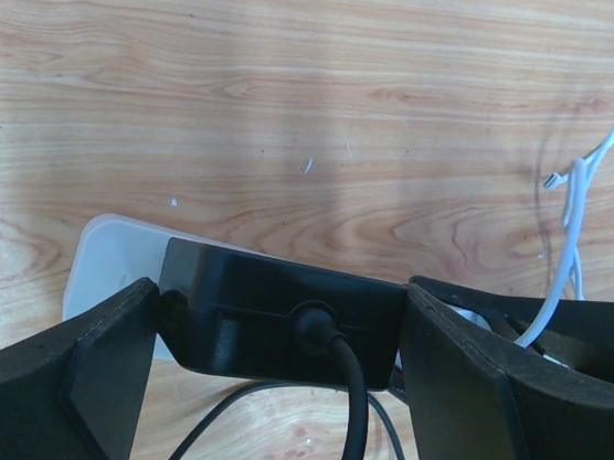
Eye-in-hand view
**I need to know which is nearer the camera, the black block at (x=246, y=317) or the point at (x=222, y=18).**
The black block at (x=246, y=317).

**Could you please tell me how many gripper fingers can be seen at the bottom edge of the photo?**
There are two gripper fingers.

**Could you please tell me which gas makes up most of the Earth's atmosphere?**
Nitrogen makes up most of the Earth's atmosphere.

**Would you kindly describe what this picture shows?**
A gripper is holding a black box-like object with a dark cable over a wood-grain surface, with a pale flat object beneath it and a light cord to the right.

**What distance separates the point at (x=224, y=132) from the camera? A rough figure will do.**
~20 cm.

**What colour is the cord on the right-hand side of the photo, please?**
White or pale bluish-white

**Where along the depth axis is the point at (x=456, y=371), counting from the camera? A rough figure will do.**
~10 cm.

